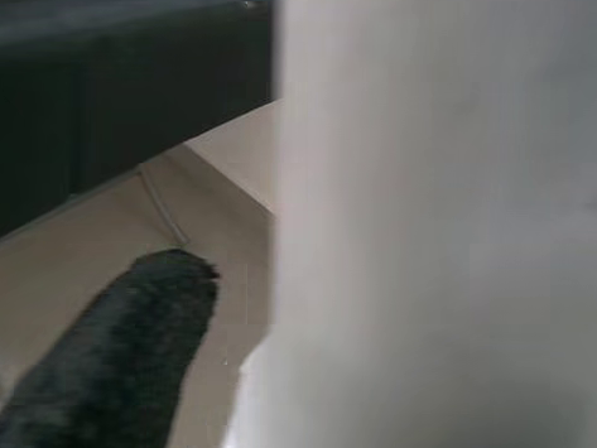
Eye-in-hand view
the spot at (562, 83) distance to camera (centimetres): 7.3
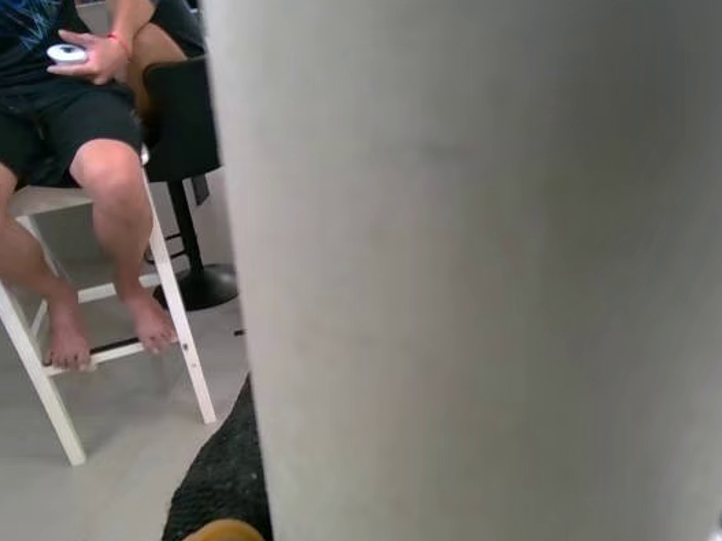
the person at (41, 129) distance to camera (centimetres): 99.6
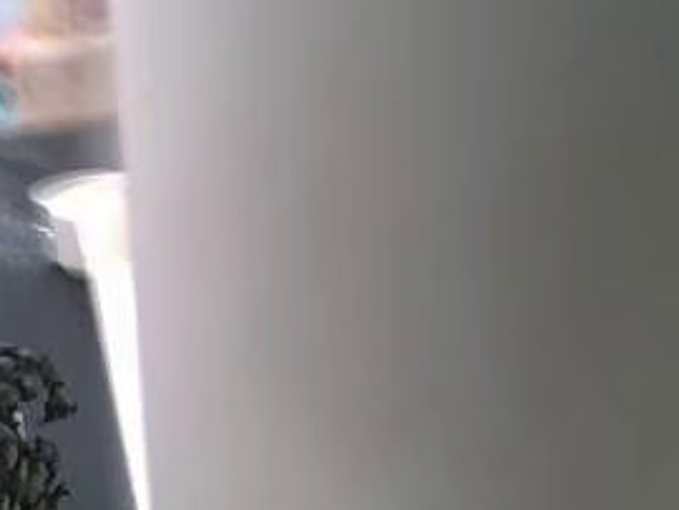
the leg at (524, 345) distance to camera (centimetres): 4.2
